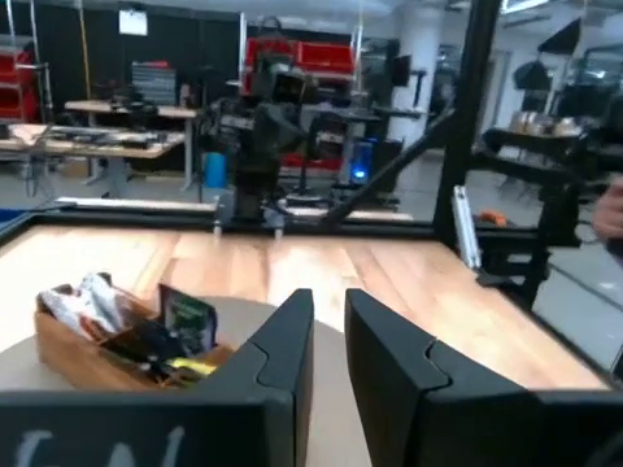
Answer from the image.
Report the wooden tray located at [81, 361]'s offset above or below the gripper's aim line in the tool frame.
a: 0.151 metres down b: 0.151 metres up

a

Report the tea located at [184, 322]'s offset above or below the gripper's aim line in the tool frame.
a: 0.130 metres down b: 0.130 metres up

a

I'd like the distance from the camera to the tea located at [184, 322].
a: 0.585 metres b: 0.208 metres c: 0.349 metres

c

The tea located at [184, 322], left or right of the fingertips, and how much?
a: 0.100 metres to the left b: 0.100 metres to the right

a

